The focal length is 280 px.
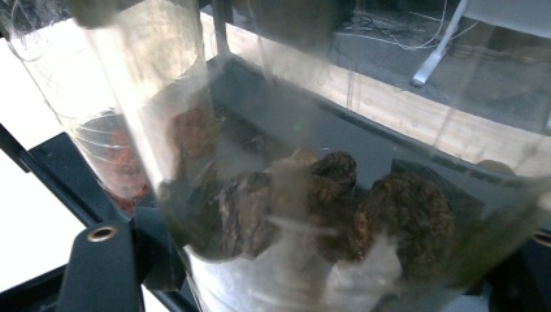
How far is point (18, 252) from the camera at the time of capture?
163 mm

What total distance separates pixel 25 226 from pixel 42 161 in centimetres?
4.4

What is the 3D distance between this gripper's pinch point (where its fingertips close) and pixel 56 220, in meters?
0.165

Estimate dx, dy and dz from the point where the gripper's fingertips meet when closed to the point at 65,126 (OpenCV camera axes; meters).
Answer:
(-0.098, -0.019, 0.007)

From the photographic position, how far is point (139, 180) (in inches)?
5.55

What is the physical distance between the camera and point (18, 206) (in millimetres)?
184

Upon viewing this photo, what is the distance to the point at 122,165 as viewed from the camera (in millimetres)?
134

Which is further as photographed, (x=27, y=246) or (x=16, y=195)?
(x=16, y=195)

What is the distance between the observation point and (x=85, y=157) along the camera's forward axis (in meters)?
0.134

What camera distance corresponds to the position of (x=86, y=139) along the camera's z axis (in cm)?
12.3

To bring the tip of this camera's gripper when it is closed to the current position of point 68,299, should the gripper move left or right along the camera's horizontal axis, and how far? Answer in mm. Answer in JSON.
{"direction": "left", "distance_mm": 44}

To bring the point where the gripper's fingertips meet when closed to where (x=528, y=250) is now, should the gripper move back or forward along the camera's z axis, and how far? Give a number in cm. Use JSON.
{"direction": "back", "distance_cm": 5.3}

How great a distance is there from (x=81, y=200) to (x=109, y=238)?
5.54 inches

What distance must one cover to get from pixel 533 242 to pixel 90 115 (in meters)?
0.145

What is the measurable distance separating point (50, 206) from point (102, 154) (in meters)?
0.094

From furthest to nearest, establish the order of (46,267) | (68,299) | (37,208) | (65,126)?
(37,208) > (46,267) > (65,126) > (68,299)

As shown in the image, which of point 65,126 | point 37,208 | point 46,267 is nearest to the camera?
point 65,126

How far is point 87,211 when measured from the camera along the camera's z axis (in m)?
0.171

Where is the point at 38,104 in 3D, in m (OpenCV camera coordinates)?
(-0.212, -0.046, 0.251)

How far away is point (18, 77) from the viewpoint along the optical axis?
0.280 meters

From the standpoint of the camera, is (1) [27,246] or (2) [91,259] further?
(1) [27,246]

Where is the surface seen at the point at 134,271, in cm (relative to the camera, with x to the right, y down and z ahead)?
(-2.7, 2.2, 5.4)

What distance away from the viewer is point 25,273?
155 millimetres

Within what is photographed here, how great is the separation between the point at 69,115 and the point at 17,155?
12.0cm

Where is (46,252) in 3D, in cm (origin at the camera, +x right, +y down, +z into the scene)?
(-13.4, 5.7, 16.3)

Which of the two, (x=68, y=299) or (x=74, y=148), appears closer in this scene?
(x=68, y=299)

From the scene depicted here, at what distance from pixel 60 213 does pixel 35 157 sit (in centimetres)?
4.7
